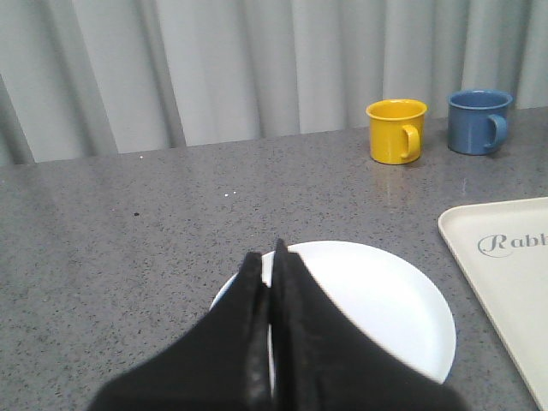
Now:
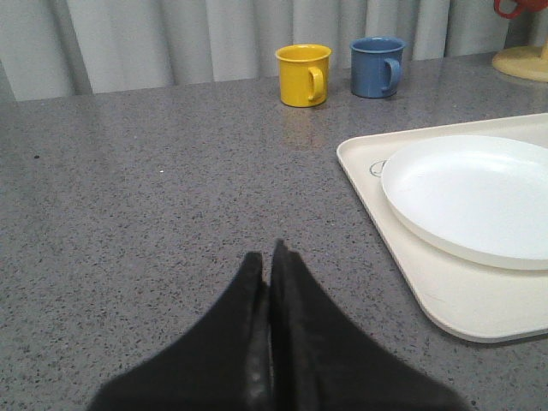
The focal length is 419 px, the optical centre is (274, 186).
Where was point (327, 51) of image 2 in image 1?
[423, 108]
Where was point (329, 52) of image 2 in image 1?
[425, 109]
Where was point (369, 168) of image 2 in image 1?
[477, 244]
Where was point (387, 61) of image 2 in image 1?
[491, 117]
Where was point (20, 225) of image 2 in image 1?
[121, 289]
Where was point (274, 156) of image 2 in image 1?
[367, 222]
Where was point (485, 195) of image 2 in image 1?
out of view
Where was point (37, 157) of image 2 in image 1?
[136, 214]
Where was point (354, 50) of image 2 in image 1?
[451, 105]
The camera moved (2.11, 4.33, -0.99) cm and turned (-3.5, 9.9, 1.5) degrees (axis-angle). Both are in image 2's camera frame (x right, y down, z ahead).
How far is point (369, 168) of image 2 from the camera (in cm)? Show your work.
Match in image 1: (477, 244)
Lens distortion: small
Corrected for the turn = (477, 244) rotated by (3.5, -9.9, -1.5) degrees = (394, 211)
Shift in y = 211 - 168 = 43 px
Pixels from centre = 211 - 186 = 25 px
Depth = (focal length * move down - pixels from centre * move ahead) / shift = (419 * 4.33 - 25 * (-0.99)) / 43 = (1814.27 - (-24.75)) / 43 = 1839.02 / 43 = 42.8 cm
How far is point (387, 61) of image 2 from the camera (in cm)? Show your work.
Match in image 1: (491, 117)
Lens distortion: small
Corrected for the turn = (491, 117) rotated by (3.5, -9.9, -1.5) degrees = (406, 92)
Shift in y = 92 - 61 = 31 px
Pixels from centre = 92 - 186 = -94 px
Depth = (focal length * move down - pixels from centre * move ahead) / shift = (419 * 4.33 - (-94) * (-0.99)) / 31 = (1814.27 - 93.06) / 31 = 1721.21 / 31 = 55.5 cm
